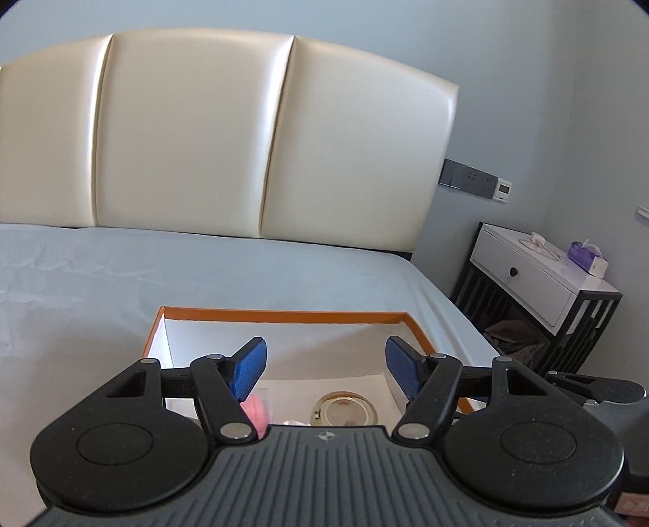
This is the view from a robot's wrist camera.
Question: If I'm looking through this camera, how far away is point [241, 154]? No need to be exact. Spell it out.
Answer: Twenty-five inches

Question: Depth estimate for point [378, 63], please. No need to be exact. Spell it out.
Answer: Twenty-three inches

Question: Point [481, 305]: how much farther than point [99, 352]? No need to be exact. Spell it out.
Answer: Thirty-two inches

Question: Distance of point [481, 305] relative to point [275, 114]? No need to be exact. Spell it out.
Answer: Forty-one inches

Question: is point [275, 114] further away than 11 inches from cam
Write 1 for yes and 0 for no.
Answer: 1

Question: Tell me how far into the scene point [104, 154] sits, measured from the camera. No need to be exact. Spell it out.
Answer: Twenty-two inches

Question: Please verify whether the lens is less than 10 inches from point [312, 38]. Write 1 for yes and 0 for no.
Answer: 0

